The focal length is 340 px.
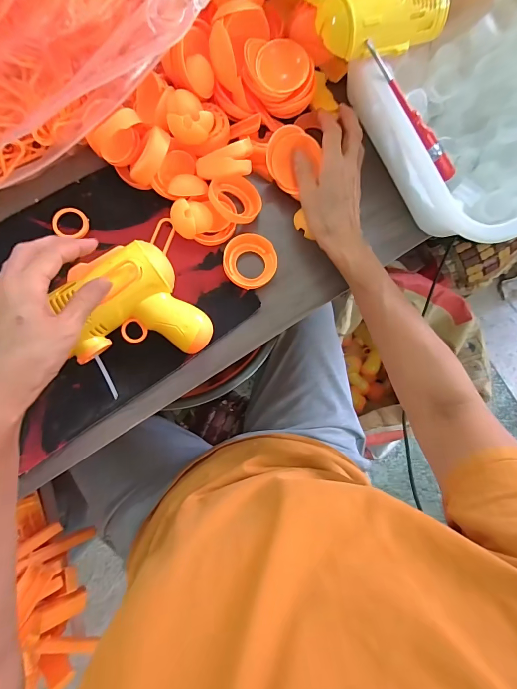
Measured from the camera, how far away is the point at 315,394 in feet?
1.629

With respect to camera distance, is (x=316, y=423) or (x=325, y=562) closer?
(x=325, y=562)

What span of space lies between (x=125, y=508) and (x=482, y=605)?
0.426 meters

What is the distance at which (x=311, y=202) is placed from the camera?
0.347 metres

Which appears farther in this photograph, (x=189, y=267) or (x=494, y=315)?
(x=494, y=315)

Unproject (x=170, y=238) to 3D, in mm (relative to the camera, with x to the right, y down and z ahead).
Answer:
(-95, -115, 365)

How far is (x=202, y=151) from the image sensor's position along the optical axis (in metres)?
0.356

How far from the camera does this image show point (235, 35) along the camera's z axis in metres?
0.334

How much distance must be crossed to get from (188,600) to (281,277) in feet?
0.983

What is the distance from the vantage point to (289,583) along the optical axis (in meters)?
0.196

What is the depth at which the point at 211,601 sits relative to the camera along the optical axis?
20.4cm

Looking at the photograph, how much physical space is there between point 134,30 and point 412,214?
324 millimetres

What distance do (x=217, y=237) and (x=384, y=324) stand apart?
20.0 cm

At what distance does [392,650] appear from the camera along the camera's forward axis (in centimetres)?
15.4

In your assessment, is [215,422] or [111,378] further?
[215,422]

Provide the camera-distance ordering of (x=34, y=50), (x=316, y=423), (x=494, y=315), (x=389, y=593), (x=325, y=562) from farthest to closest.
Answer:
(x=494, y=315) → (x=316, y=423) → (x=34, y=50) → (x=325, y=562) → (x=389, y=593)

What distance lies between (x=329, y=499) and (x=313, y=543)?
0.043m

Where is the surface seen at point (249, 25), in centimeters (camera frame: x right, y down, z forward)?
(-0.9, -31.7, 33.5)

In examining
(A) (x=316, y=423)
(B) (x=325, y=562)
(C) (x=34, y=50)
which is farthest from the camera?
(A) (x=316, y=423)

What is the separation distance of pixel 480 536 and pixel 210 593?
170 mm

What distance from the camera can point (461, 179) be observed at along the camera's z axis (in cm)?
35.2

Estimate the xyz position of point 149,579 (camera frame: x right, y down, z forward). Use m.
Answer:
(-0.081, 0.175, 0.252)

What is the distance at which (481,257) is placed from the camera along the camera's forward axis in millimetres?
697
